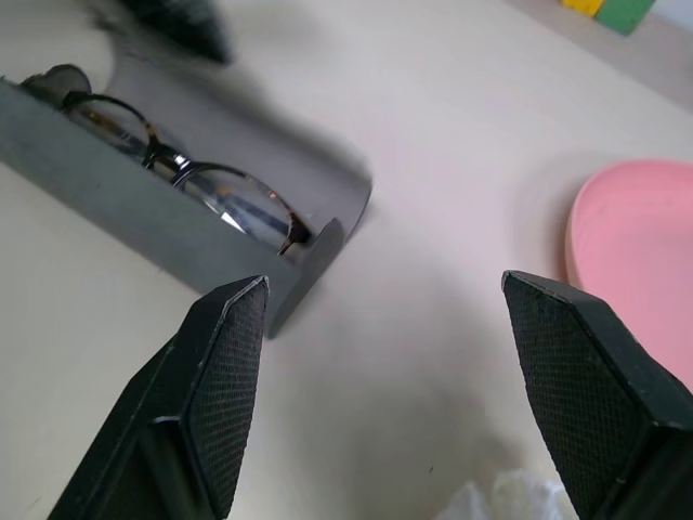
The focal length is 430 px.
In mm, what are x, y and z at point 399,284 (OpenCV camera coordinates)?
(26, 11, 189)

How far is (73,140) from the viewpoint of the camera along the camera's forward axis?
169 millimetres

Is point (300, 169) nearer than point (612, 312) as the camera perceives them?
No

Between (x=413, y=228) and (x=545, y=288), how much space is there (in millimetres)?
128

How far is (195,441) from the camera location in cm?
6.0

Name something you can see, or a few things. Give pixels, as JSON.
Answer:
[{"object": "glasses", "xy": [195, 173]}]

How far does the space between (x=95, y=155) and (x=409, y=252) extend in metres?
0.139

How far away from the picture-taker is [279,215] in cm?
17.2

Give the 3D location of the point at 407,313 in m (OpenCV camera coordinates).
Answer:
(0.028, 0.023, 0.181)

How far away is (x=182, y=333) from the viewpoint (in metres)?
0.070

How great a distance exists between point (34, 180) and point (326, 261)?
13.2cm

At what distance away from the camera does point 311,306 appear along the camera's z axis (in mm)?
176

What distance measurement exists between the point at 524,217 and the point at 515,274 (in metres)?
0.144

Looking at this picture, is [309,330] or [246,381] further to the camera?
[309,330]

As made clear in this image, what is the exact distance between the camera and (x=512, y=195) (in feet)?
0.776

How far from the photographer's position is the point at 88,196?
170 millimetres

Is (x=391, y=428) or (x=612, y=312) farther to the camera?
(x=391, y=428)

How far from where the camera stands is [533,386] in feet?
0.286
